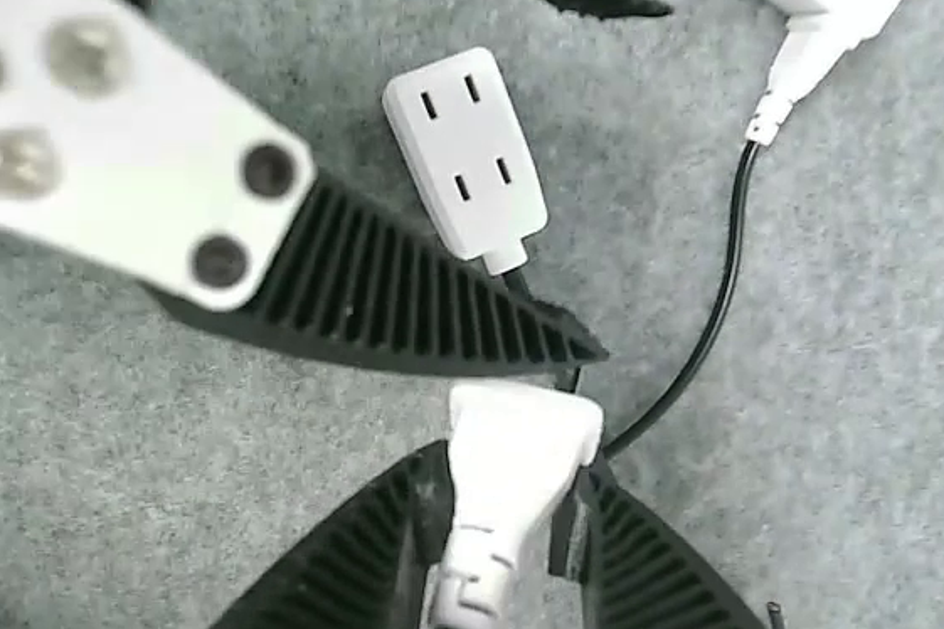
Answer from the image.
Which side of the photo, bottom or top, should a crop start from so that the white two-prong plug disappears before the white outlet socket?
bottom
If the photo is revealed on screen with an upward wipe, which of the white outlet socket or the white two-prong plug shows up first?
the white two-prong plug
